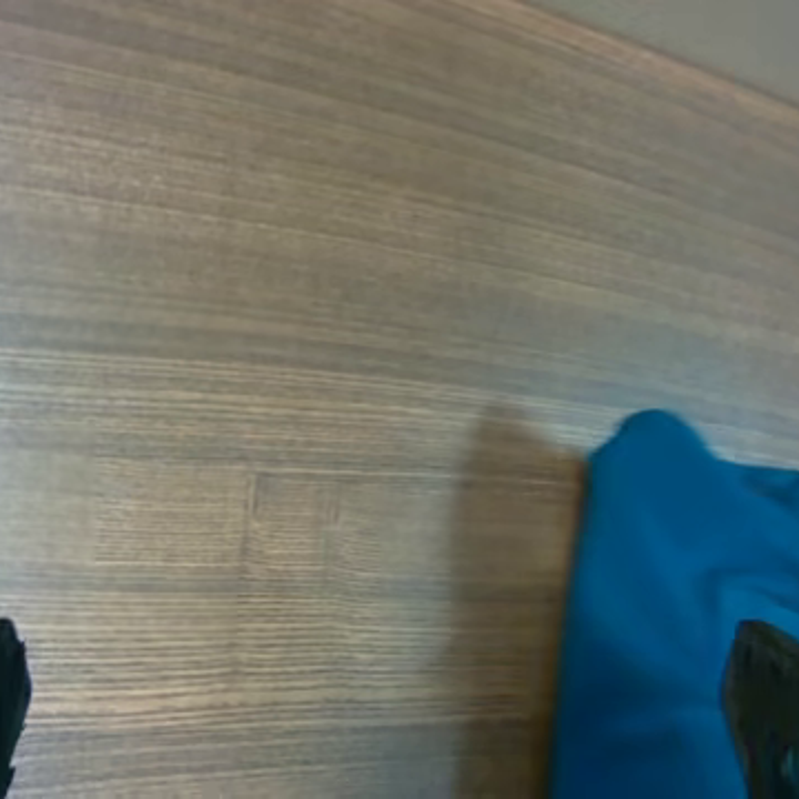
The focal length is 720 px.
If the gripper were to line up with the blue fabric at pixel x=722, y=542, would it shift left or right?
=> right
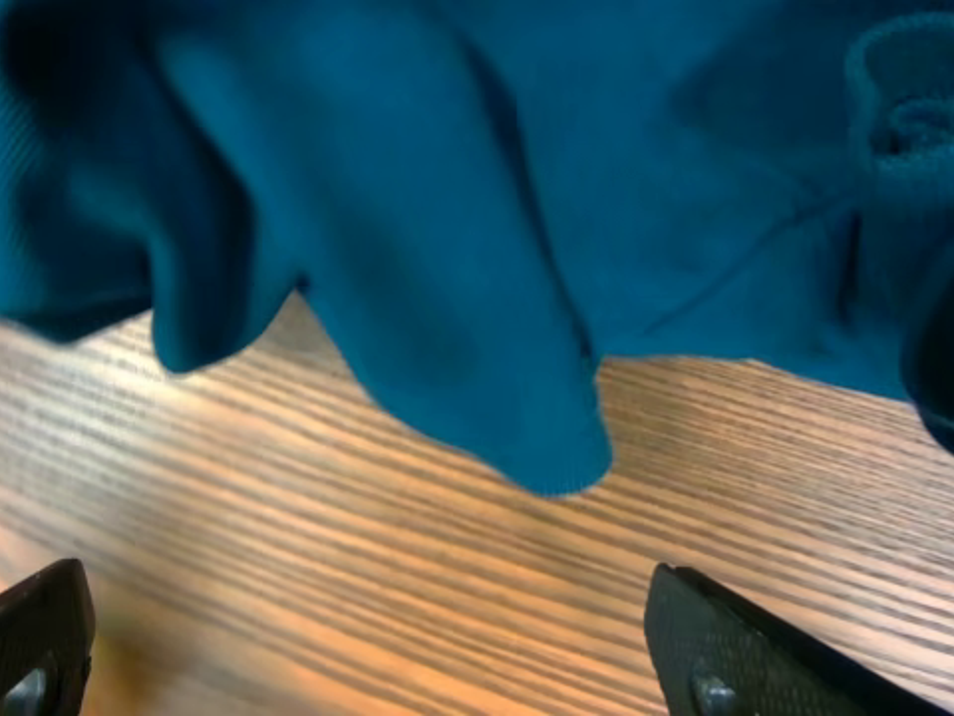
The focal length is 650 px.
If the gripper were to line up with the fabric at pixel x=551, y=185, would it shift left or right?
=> right
